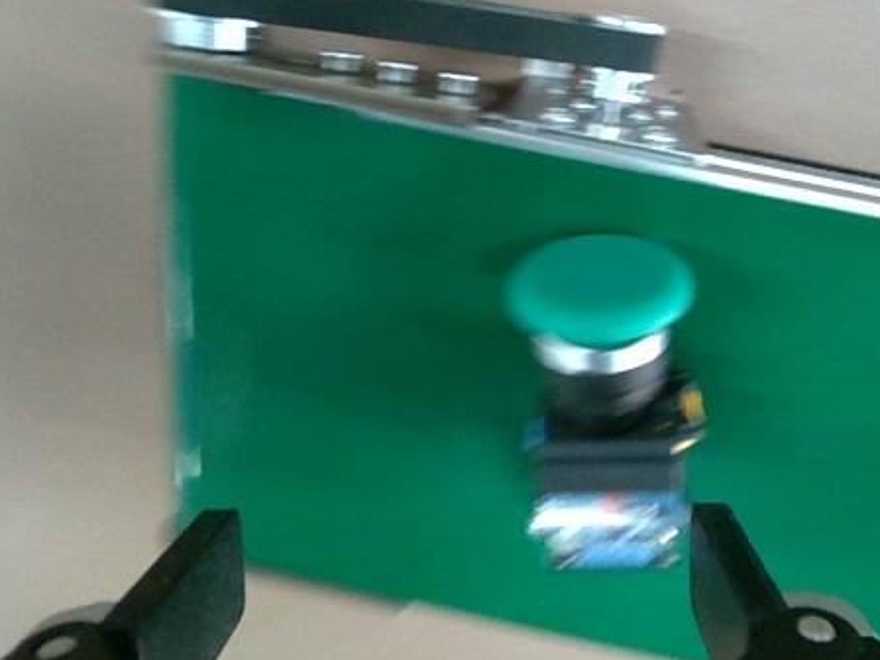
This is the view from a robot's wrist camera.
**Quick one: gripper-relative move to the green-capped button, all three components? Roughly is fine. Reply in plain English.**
It's 29 millimetres to the right, 48 millimetres up and 18 millimetres forward.

